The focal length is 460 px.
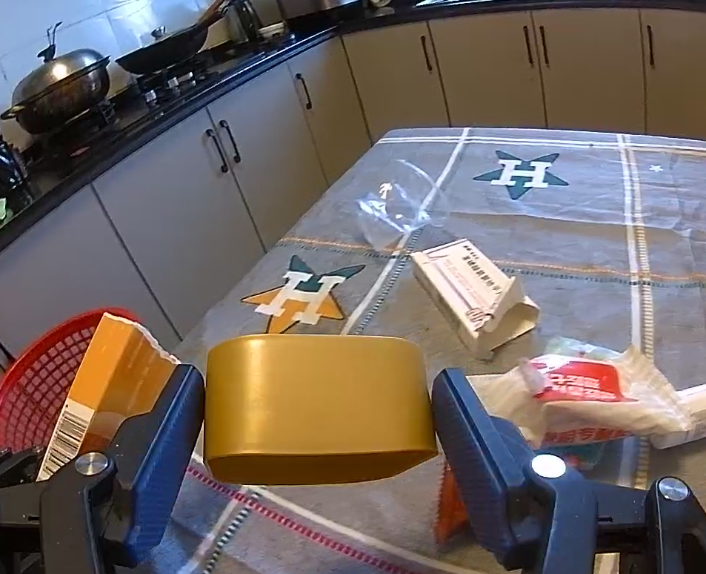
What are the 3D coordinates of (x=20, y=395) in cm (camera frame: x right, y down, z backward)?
(-36.2, 12.8, -39.3)

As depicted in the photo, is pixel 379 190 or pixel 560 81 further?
pixel 560 81

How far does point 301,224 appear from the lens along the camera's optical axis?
48.0cm

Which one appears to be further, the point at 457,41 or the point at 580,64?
the point at 457,41

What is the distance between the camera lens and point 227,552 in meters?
0.219

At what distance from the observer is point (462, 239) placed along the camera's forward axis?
400mm

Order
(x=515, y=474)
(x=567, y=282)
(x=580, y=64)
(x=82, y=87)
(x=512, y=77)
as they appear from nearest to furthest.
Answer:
(x=515, y=474) → (x=567, y=282) → (x=82, y=87) → (x=580, y=64) → (x=512, y=77)

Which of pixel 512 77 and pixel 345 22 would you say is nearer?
pixel 512 77

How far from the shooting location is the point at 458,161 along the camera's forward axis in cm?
51.4

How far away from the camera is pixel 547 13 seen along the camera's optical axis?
3.820 feet

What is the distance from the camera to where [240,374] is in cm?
10.4

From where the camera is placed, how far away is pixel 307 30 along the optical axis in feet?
5.042

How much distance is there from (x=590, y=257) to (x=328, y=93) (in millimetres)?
1386

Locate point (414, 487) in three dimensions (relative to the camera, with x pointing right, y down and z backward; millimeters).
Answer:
(35, 111, -233)

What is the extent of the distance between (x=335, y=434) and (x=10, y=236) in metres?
0.873

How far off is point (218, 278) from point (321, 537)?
105.4 cm

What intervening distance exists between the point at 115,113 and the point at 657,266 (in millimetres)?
1330

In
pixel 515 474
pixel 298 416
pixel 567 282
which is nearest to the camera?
pixel 515 474

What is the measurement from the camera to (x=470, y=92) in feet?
4.849

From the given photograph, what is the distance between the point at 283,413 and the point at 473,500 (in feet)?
0.151

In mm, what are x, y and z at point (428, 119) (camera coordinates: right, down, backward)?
(295, -629, -1631)

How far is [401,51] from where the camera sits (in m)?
1.485

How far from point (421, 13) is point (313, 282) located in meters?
1.368
